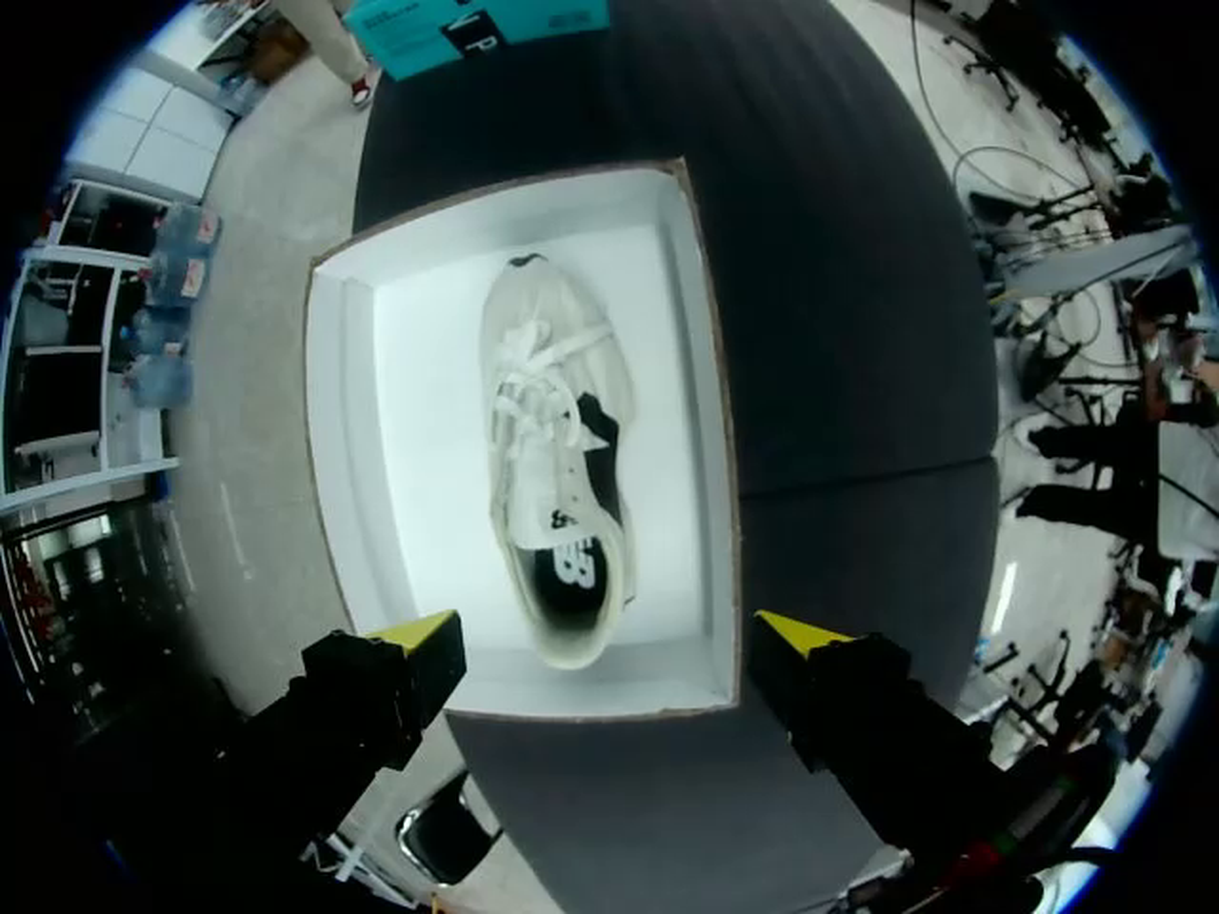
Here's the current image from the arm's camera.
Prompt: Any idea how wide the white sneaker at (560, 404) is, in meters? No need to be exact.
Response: 0.08 m

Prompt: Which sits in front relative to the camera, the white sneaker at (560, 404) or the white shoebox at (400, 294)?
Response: the white sneaker

